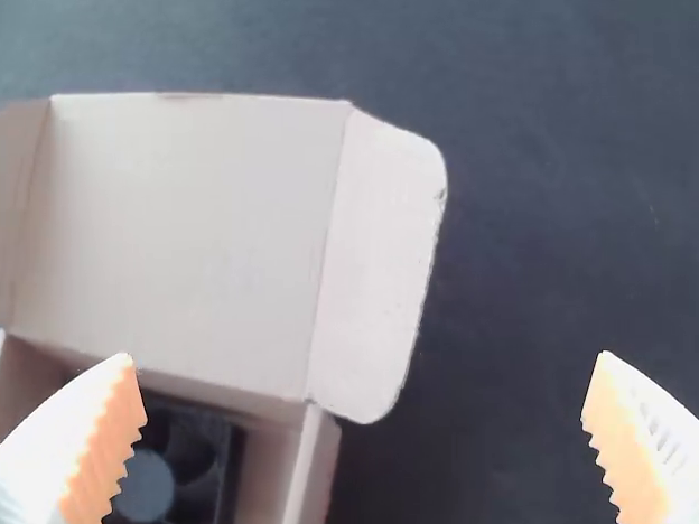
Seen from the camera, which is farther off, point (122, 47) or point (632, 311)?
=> point (122, 47)
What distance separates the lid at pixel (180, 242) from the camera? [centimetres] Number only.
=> 25.9
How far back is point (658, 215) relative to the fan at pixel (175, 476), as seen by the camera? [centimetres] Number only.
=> 7.0
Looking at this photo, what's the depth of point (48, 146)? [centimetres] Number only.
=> 28.1
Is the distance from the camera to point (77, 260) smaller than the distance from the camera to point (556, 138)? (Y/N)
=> Y
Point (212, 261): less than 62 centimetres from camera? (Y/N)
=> Y
